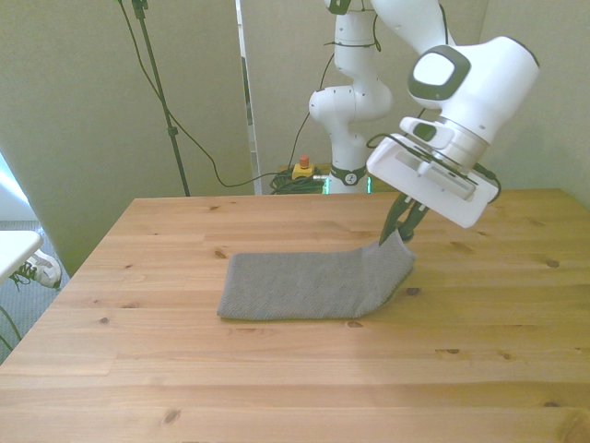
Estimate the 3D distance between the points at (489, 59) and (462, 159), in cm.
13.9
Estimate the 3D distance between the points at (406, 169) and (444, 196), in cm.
7.6
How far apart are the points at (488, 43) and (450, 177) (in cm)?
19.5
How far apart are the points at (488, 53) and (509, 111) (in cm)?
8.6
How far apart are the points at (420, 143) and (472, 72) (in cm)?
11.9
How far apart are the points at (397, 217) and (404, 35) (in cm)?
37.2
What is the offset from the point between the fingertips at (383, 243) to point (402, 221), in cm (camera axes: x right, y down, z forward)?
2.4, -3.7, -2.7
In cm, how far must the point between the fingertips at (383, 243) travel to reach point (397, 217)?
5.5
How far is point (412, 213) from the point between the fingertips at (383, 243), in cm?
7.2
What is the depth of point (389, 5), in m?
0.662
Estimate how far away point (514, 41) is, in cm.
48.4
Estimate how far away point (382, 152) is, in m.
0.555
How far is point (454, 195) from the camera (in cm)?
56.7
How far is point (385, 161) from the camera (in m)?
0.561
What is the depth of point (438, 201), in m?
0.572
